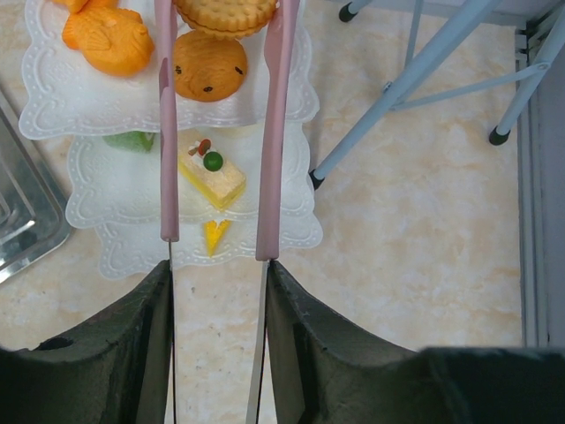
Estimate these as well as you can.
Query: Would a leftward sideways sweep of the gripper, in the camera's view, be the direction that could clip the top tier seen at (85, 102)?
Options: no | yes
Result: yes
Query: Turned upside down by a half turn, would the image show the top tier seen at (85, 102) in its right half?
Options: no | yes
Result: yes
